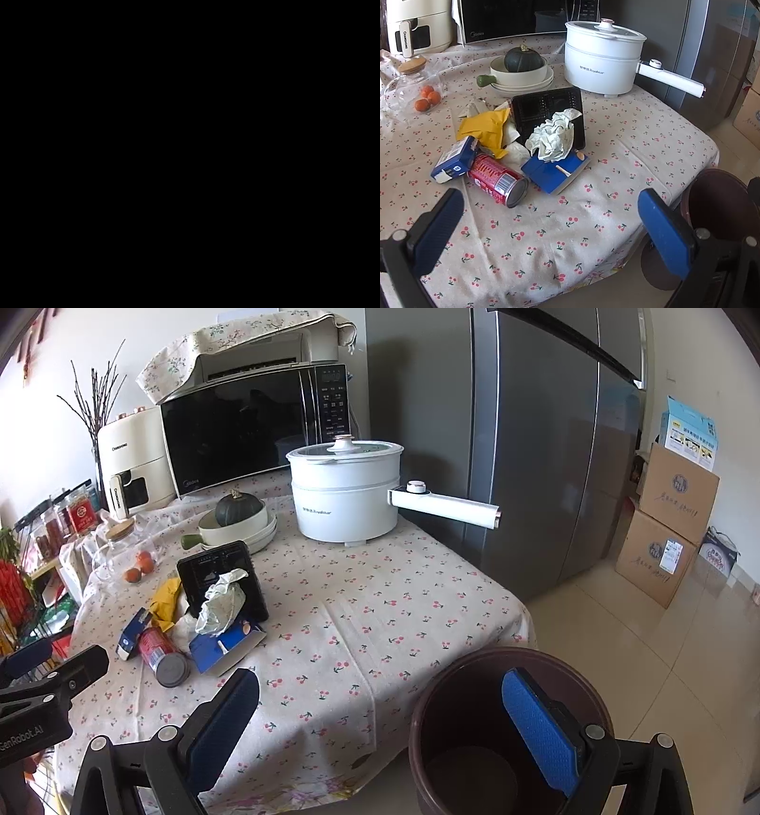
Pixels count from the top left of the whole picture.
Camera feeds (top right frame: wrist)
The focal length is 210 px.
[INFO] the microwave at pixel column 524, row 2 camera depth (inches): 18
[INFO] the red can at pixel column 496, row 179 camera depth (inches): 11
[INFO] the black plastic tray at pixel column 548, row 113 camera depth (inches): 13
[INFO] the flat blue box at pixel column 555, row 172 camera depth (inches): 13
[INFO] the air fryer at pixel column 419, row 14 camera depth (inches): 15
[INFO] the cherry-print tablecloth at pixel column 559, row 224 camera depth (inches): 11
